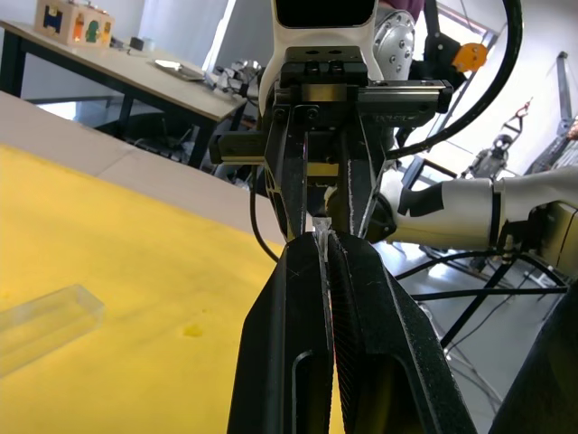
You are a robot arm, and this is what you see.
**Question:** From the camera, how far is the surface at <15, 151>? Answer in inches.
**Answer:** 20.2

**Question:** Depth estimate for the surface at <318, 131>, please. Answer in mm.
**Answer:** 164

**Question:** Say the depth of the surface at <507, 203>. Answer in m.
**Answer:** 0.307

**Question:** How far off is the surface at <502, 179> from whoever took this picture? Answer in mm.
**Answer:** 322

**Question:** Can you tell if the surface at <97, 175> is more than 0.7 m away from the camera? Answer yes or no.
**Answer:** No

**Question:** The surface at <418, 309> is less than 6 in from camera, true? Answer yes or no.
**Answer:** Yes

